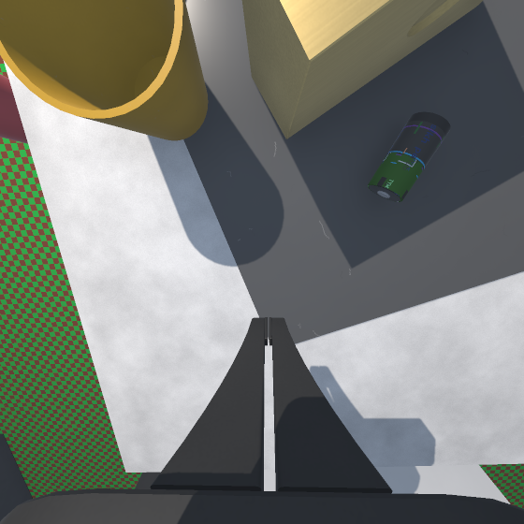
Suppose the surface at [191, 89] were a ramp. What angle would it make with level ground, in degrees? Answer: roughly 82°
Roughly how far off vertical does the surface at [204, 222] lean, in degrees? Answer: roughly 90°
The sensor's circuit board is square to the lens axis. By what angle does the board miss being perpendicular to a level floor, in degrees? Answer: roughly 75°
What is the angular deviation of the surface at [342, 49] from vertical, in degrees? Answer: roughly 0°
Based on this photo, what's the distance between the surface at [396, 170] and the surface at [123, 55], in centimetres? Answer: roughly 18.6 cm
